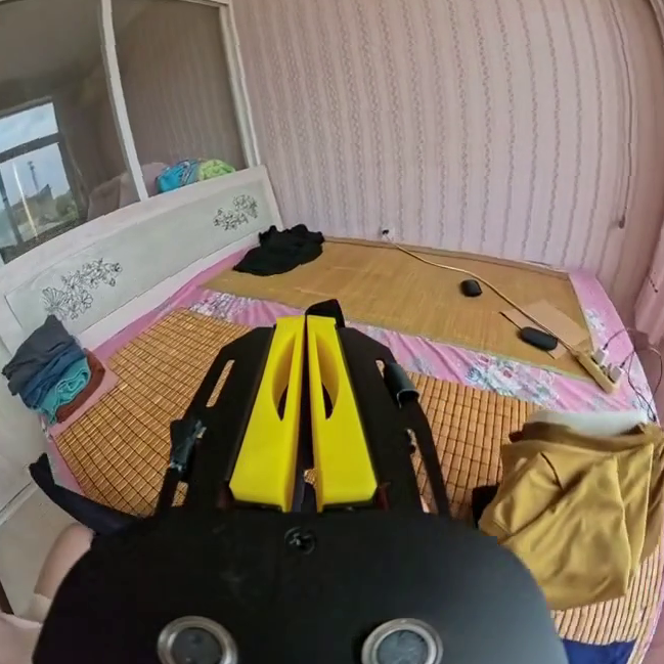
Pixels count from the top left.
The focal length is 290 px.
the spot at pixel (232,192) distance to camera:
1.61 m.
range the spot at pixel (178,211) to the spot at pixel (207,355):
0.87 m.
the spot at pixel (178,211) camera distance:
1.31 m.
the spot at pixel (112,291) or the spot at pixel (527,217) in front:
The spot at pixel (112,291).
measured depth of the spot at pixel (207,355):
0.99 m.
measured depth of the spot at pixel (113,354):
1.01 m.
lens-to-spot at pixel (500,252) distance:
1.55 m.
